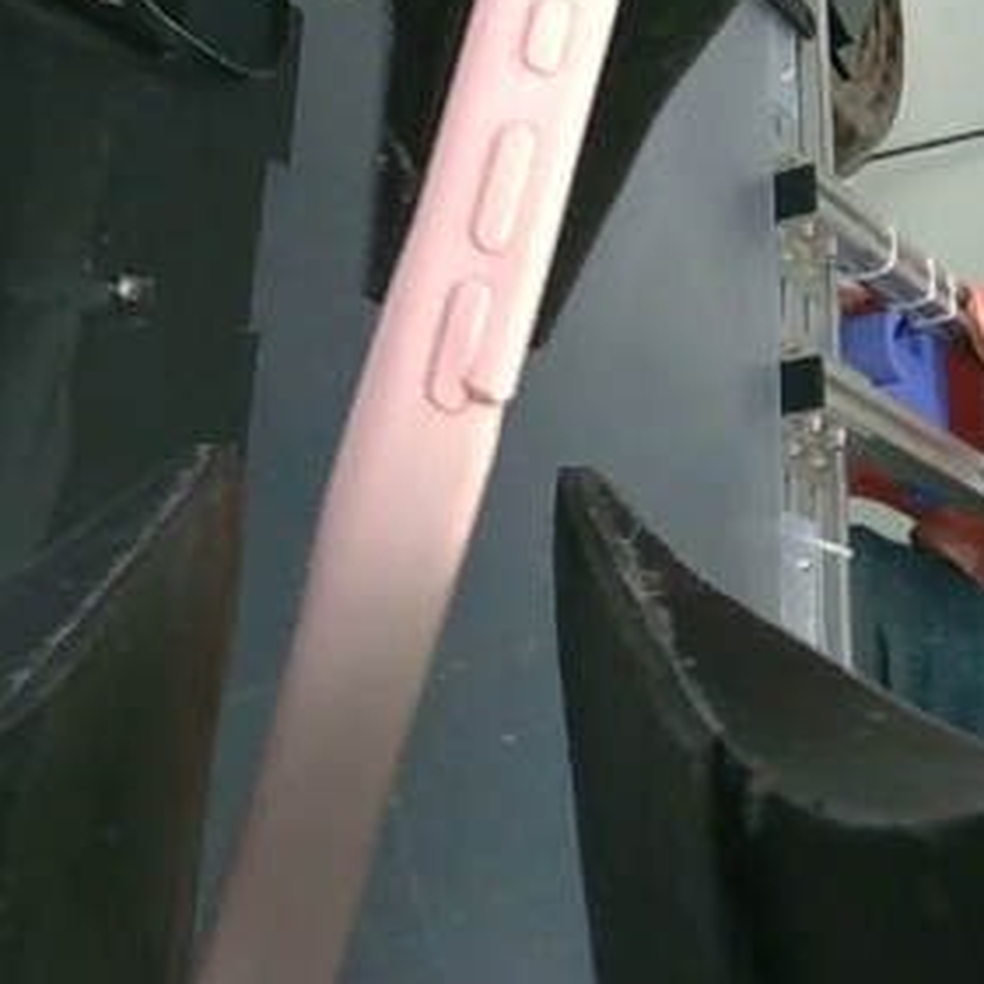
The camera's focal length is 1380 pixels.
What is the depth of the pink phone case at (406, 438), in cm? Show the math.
Real span ~ 1.3 cm
Edges: (347, 421), (491, 463)
Span in pixels = sqrt((491 - 347)**2 + (463 - 421)**2) = 150 px
Depth = focal length * real span / span in pixels = 1380 * 1.3 / 150 = 12.0 cm
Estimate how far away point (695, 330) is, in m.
0.70
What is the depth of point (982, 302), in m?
0.96
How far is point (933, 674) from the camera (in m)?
1.00
